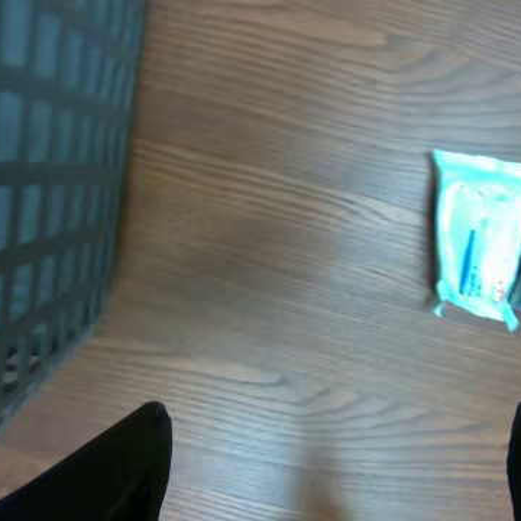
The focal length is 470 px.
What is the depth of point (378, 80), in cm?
36.1
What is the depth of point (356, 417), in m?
0.41
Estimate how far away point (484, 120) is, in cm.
36.7
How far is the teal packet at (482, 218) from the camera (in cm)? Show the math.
True size ≈ 11.7 cm
Opposite edges: (467, 310), (492, 158)
Size in pixels = √((492 - 467)² + (310 - 158)²) = 154 px
Depth = focal length · true size / size in pixels = 470 · 11.7 / 154 = 35.7 cm
